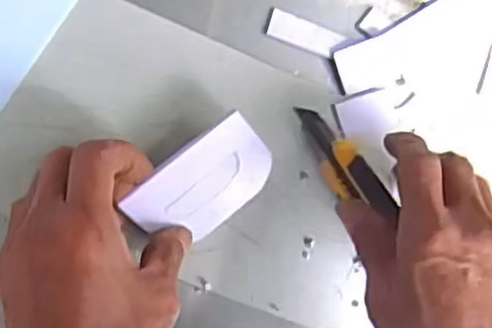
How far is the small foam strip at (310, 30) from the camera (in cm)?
42.1
